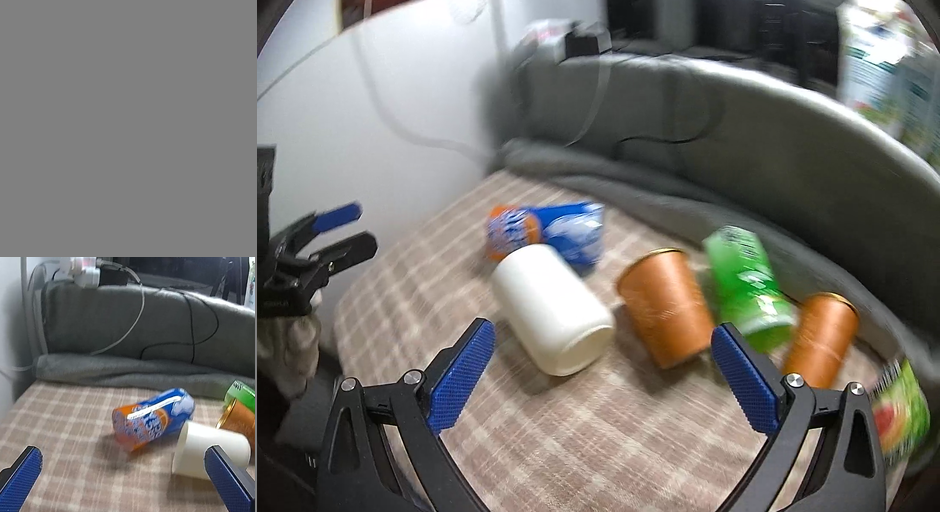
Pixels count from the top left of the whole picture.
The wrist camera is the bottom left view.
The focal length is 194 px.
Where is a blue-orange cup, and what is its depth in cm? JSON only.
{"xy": [151, 421], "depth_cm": 25.4}
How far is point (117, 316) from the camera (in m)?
0.367
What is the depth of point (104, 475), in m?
0.237
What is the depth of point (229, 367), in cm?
39.0
